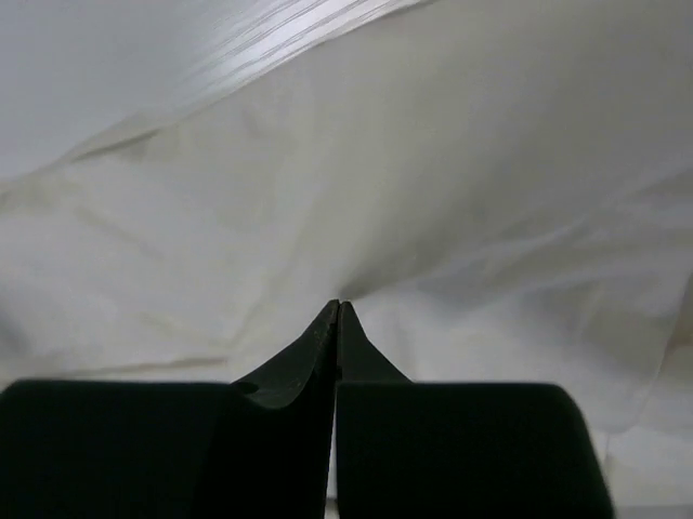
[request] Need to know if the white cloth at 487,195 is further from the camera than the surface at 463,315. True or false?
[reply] false
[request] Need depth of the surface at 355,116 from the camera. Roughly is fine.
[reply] 15 centimetres
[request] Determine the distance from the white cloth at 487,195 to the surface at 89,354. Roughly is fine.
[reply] 31 centimetres
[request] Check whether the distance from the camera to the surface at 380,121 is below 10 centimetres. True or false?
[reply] false
